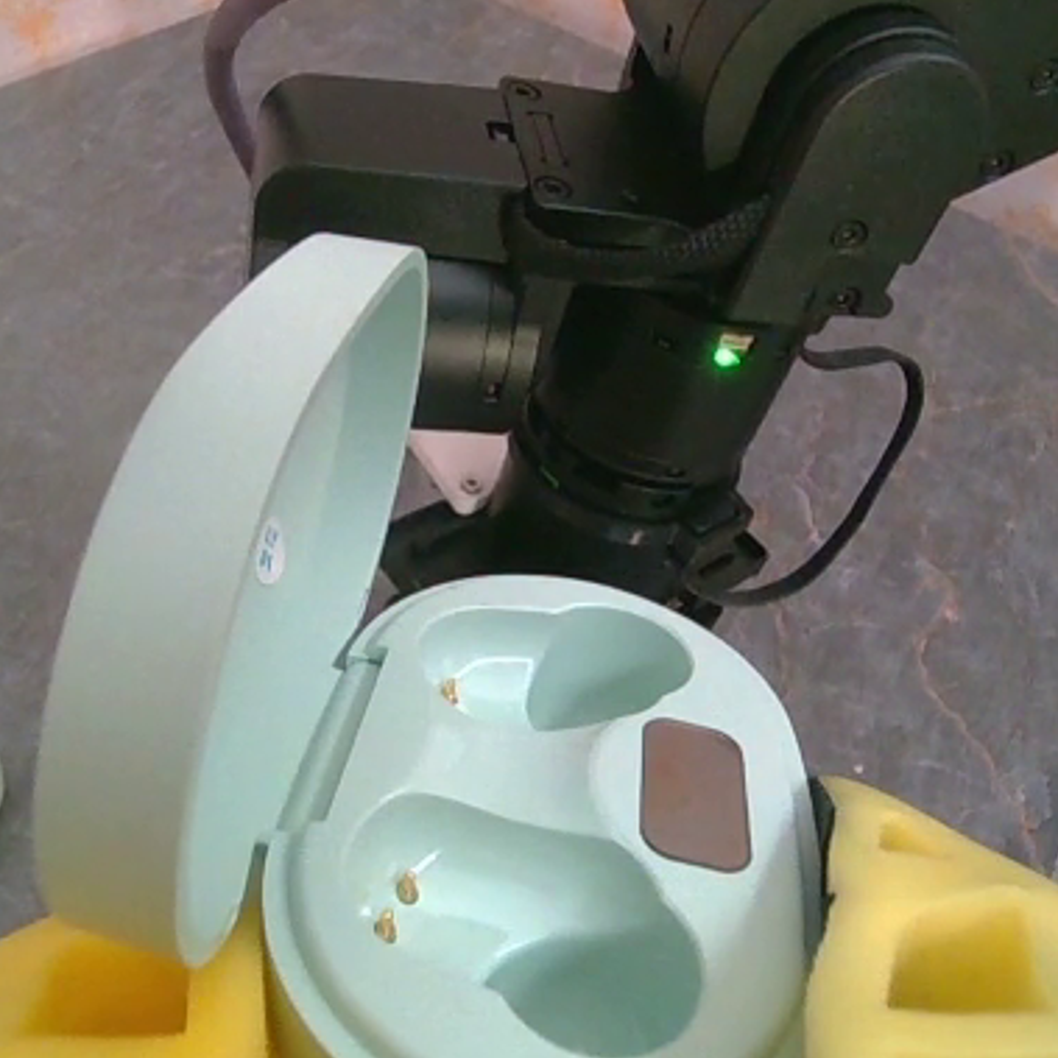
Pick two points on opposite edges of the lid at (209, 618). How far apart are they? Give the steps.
Real size ≈ 4.7 cm
Endpoints: (98, 927), (346, 242)
Size in pixels = √((346 - 98)² + (927 - 242)²) = 729 px
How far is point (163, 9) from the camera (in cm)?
77.1
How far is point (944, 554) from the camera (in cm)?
50.3
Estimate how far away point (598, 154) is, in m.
0.216
